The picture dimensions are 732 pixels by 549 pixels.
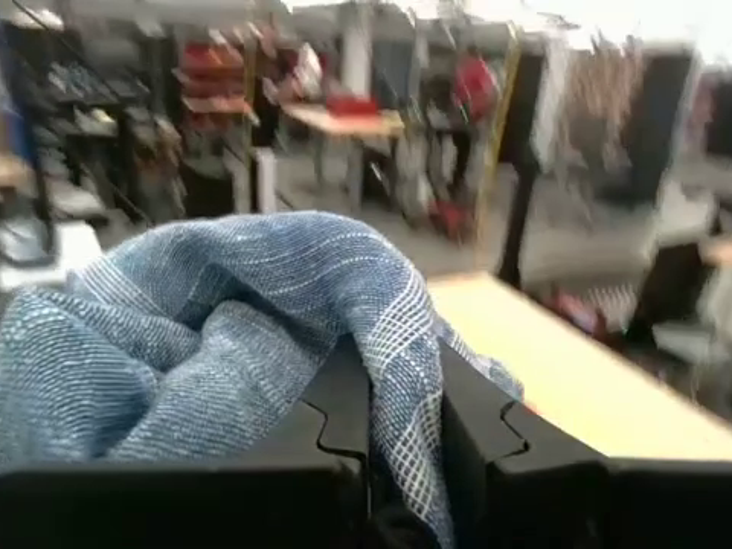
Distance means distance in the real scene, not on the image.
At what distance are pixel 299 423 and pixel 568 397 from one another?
1.088m

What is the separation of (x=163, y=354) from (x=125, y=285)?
2.0 centimetres

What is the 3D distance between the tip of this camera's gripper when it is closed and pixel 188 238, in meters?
0.058

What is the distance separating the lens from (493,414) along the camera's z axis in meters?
0.071

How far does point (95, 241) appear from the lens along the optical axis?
1.156m

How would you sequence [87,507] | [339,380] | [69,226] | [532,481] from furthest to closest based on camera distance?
[69,226] > [339,380] > [532,481] > [87,507]

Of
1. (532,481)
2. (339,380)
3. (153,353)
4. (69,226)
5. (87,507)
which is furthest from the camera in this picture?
(69,226)

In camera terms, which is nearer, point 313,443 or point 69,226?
point 313,443

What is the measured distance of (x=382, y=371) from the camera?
0.288 ft

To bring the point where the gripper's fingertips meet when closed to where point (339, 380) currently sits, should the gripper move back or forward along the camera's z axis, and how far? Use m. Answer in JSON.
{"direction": "back", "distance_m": 0.029}

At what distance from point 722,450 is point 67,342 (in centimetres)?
114.6

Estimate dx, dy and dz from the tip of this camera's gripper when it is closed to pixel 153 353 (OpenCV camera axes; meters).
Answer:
(-0.058, 0.000, 0.008)

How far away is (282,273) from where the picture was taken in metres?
0.114

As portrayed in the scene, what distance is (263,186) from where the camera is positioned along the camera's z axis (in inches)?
117.53

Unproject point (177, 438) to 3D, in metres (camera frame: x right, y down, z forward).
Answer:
(-0.038, 0.033, 0.096)

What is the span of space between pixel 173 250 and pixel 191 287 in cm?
1.0

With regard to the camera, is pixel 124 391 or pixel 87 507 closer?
pixel 87 507

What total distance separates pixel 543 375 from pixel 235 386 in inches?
43.24

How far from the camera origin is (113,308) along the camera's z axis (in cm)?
11.6

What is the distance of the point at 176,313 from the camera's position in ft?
0.403

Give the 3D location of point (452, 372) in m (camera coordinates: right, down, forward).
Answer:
(0.015, 0.017, 0.087)

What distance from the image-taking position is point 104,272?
0.121 meters

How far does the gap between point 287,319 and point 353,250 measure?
0.95 inches

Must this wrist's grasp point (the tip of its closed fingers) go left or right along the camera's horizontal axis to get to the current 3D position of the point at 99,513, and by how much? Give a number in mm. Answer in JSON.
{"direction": "left", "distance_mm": 25}

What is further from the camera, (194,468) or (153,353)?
(153,353)

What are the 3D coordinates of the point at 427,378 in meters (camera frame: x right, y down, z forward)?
(0.011, 0.018, 0.087)

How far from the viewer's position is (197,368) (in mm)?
108
